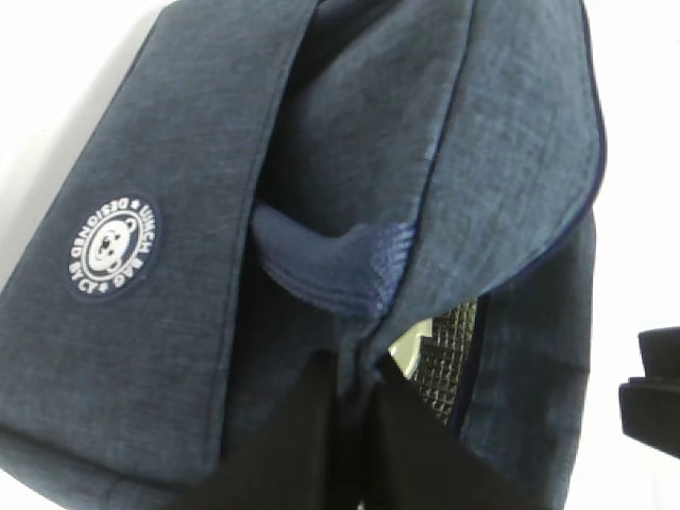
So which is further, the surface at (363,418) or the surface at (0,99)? surface at (0,99)
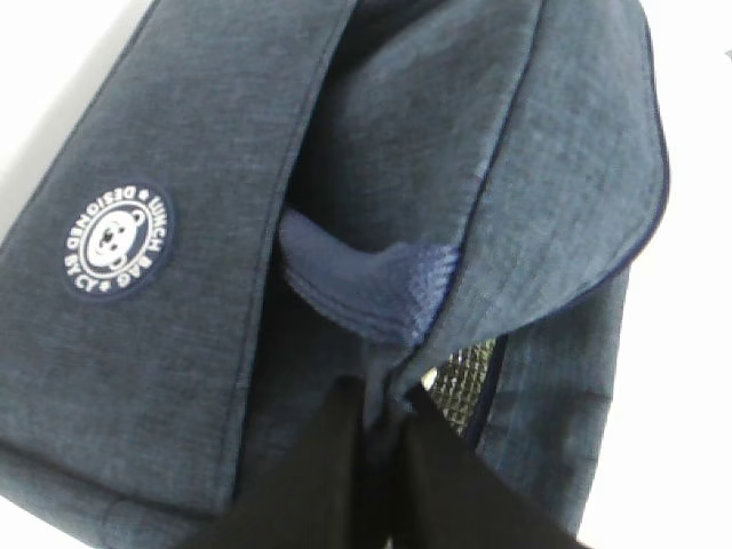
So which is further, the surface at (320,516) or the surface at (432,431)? surface at (432,431)
